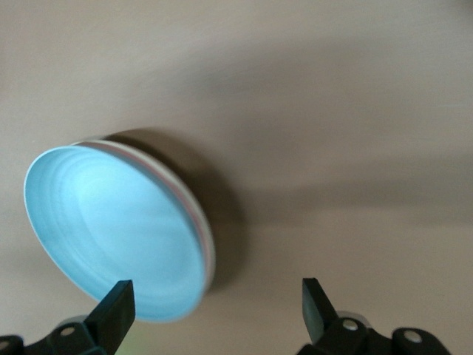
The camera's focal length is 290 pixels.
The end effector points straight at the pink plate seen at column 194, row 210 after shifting 25 mm to the left and 26 mm up.
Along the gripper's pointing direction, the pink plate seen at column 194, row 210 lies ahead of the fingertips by 73 mm.
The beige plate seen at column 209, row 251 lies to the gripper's left.
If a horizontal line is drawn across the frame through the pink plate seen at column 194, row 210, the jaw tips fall below it.
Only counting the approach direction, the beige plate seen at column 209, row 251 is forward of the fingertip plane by 81 mm.
